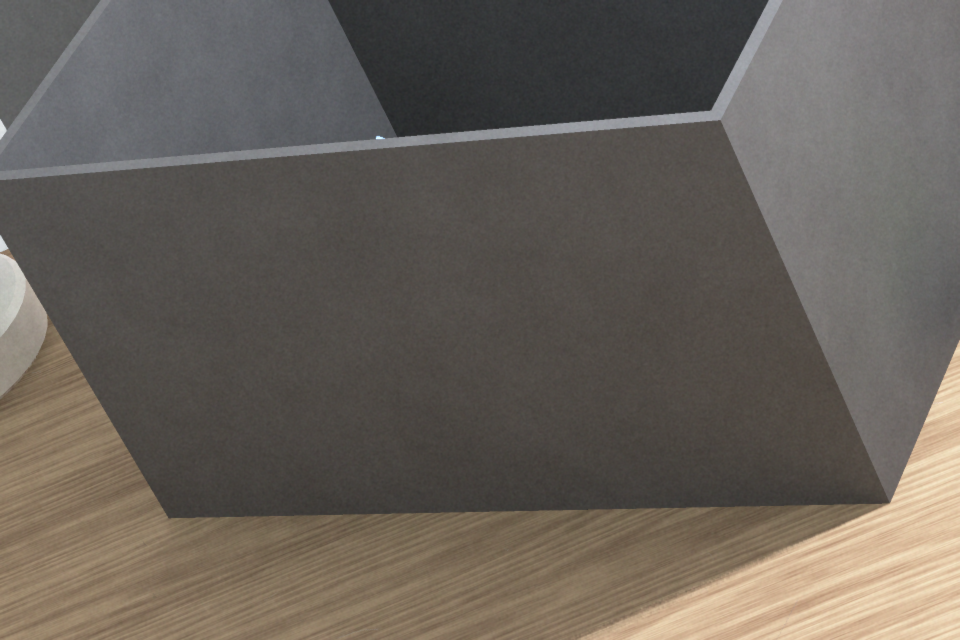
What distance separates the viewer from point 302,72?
1947mm

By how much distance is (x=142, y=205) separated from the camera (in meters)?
1.684

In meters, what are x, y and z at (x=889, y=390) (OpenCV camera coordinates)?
(0.183, 0.031, 1.634)

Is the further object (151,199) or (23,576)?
(23,576)

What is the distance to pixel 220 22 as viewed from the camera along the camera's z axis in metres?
1.886

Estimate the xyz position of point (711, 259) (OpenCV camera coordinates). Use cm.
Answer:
(9.9, -2.6, 156.7)

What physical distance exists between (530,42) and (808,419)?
39.3cm

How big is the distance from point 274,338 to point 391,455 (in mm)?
82

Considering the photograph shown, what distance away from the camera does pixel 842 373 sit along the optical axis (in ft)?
5.233

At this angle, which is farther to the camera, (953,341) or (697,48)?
(697,48)

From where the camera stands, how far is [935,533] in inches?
63.07

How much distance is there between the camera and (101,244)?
5.625ft

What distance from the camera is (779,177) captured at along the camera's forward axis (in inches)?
61.12

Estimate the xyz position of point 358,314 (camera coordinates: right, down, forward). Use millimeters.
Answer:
(-56, -3, 1679)

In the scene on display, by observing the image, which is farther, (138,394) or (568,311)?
(138,394)

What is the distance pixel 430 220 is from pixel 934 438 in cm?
25.0

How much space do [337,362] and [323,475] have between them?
0.274 ft

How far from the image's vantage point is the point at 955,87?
1.709 meters

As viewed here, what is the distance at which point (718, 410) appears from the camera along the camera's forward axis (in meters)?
1.631

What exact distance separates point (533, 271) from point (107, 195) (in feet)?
0.696

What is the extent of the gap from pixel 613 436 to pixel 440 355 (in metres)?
0.088
